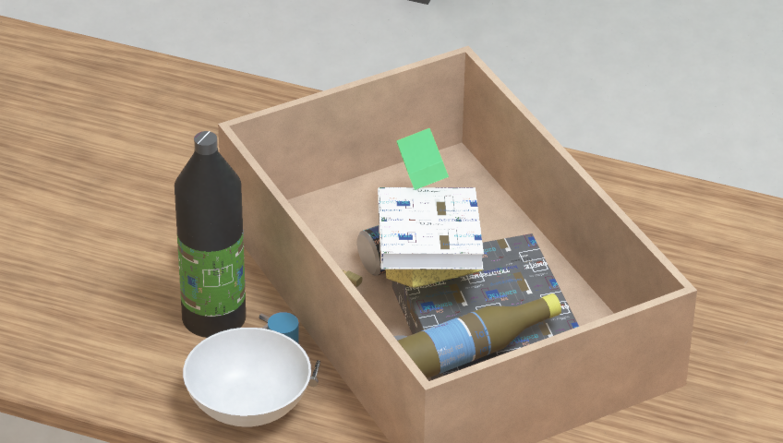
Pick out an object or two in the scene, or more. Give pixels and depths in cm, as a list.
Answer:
- book (429, 228): 339.3 cm
- bowl (246, 376): 336.9 cm

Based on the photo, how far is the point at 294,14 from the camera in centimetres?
560.0

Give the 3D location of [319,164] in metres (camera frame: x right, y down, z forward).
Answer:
(-0.103, -0.082, 3.646)

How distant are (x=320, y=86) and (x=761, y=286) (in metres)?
2.024

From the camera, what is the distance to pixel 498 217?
3631 mm

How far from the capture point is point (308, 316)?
3422 mm

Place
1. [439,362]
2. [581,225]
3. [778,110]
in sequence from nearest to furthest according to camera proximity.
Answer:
[439,362] < [581,225] < [778,110]

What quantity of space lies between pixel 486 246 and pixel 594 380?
0.313 meters

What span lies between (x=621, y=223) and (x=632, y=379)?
0.214 meters

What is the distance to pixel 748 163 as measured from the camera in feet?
17.103

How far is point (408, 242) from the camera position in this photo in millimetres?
3355

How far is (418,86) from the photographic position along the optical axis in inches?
143.67

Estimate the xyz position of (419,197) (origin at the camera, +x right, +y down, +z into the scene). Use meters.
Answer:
(0.039, -0.032, 3.474)

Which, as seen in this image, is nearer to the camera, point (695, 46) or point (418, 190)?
point (418, 190)

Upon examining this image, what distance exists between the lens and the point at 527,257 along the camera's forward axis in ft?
11.424

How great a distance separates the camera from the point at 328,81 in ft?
17.757

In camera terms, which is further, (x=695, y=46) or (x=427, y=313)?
(x=695, y=46)

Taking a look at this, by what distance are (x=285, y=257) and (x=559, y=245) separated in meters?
0.403
